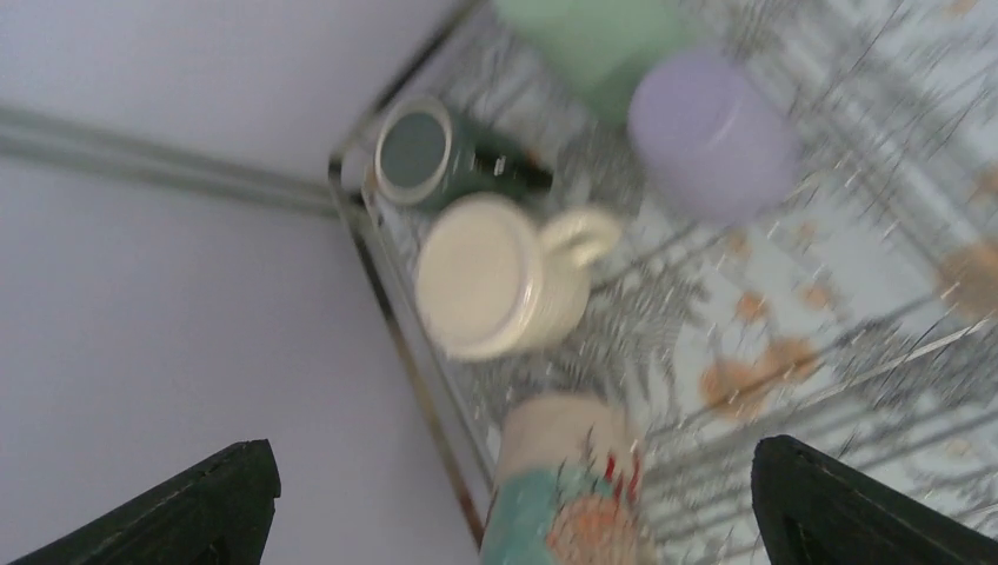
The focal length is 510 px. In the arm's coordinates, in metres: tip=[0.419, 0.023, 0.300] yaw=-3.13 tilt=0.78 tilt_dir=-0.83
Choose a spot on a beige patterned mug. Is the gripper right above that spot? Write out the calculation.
Beige patterned mug: pixel (504, 267)
Spot straight below the gripper: (755, 371)
Error right in the image ≈ -0.118 m
Error up in the image ≈ 0.066 m
Image right, in the arm's axes = (cos(yaw), sin(yaw)) = (cos(-3.13), sin(-3.13)) = (-1.000, -0.012)
Image up, in the arm's axes = (-sin(yaw), cos(yaw)) = (0.012, -1.000)
Move = error right · image right + error up · image up = -0.118 · (-1.000, -0.012) + 0.066 · (0.012, -1.000) = (0.119, -0.065) m
New position = tip + move = (0.419, 0.023) + (0.119, -0.065) = (0.538, -0.042) m
Length of the move = √(0.119² + (-0.065)²) = 0.136 m
Lined up (within 0.02 m)? 0.136 ≥ 0.02, so no
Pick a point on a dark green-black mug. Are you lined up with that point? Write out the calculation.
Dark green-black mug: pixel (445, 158)
Spot straight below the gripper: (755, 371)
Error right in the image ≈ -0.161 m
Error up in the image ≈ 0.144 m
Image right, in the arm's axes = (cos(yaw), sin(yaw)) = (cos(-3.13), sin(-3.13)) = (-1.000, -0.012)
Image up, in the arm's axes = (-sin(yaw), cos(yaw)) = (0.012, -1.000)
Move = error right · image right + error up · image up = -0.161 · (-1.000, -0.012) + 0.144 · (0.012, -1.000) = (0.163, -0.142) m
New position = tip + move = (0.419, 0.023) + (0.163, -0.142) = (0.582, -0.119) m
Length of the move = √(0.163² + (-0.142)²) = 0.216 m
Lined up (within 0.02 m)? 0.216 ≥ 0.02, so no
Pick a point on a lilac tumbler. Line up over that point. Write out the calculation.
Lilac tumbler: pixel (716, 141)
Spot straight below the gripper: (755, 371)
Error right in the image ≈ 0.010 m (measured parallel to the ground, though from here the point appears left of the landing spot)
Error up in the image ≈ 0.110 m
Image right, in the arm's axes = (cos(yaw), sin(yaw)) = (cos(-3.13), sin(-3.13)) = (-1.000, -0.012)
Image up, in the arm's axes = (-sin(yaw), cos(yaw)) = (0.012, -1.000)
Move = error right · image right + error up · image up = 0.010 · (-1.000, -0.012) + 0.110 · (0.012, -1.000) = (-0.009, -0.110) m
New position = tip + move = (0.419, 0.023) + (-0.009, -0.110) = (0.410, -0.087) m
Length of the move = √((-0.009)² + (-0.110)²) = 0.110 m
Already lined up (within 0.02 m)? 0.110 ≥ 0.02, so no
